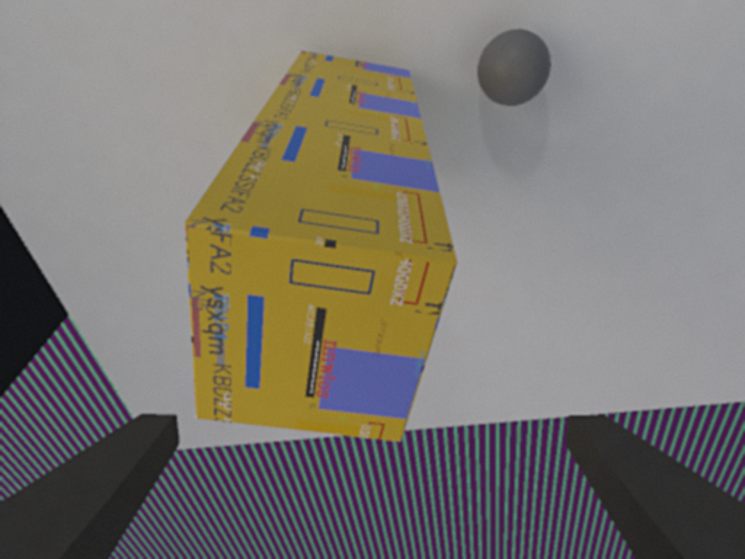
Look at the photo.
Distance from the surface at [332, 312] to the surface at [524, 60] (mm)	200 millimetres
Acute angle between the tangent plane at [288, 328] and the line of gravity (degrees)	90°
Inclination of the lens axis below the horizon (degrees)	55°
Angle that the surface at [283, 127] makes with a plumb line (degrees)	0°
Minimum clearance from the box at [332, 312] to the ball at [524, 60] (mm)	38 millimetres
